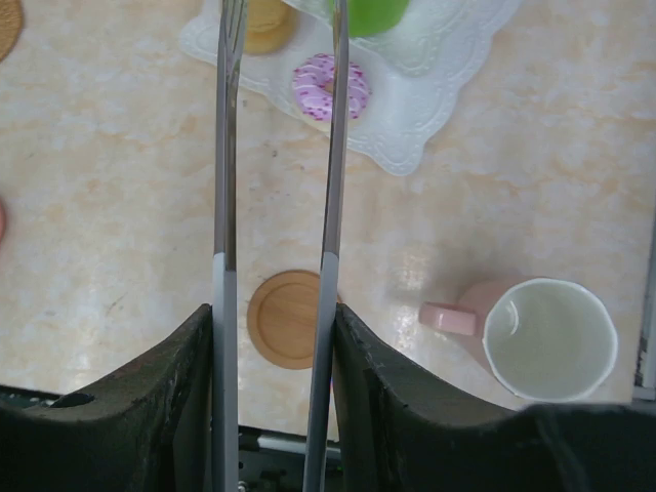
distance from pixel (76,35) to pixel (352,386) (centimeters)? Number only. 47.4
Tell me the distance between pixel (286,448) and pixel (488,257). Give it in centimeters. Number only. 25.5
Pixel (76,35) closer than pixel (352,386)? Nope.
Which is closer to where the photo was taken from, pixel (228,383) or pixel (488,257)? pixel (228,383)
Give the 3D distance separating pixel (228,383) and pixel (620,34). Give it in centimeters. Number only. 47.0
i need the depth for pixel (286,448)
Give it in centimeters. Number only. 40.8
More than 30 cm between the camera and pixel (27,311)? Yep.
